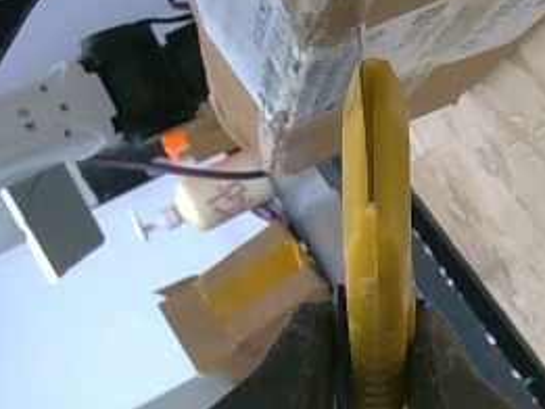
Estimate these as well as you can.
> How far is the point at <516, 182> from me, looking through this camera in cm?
29.0 centimetres
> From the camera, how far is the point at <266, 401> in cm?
9.8 centimetres
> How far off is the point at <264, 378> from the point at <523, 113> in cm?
17.8 centimetres
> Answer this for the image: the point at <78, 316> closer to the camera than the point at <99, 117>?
no
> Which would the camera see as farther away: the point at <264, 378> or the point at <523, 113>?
the point at <523, 113>
